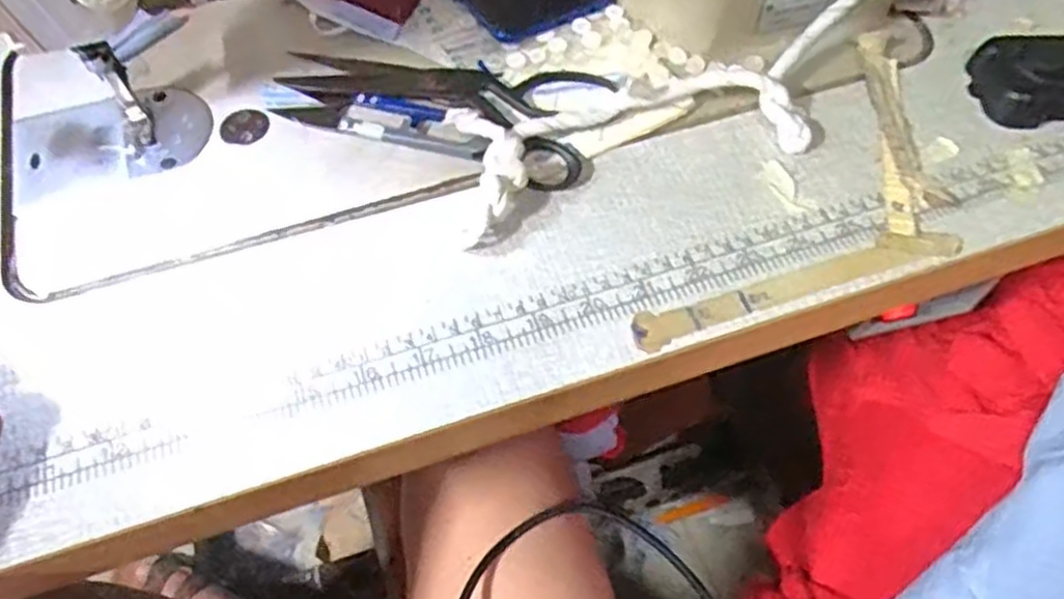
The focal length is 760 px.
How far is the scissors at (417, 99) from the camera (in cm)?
38.4
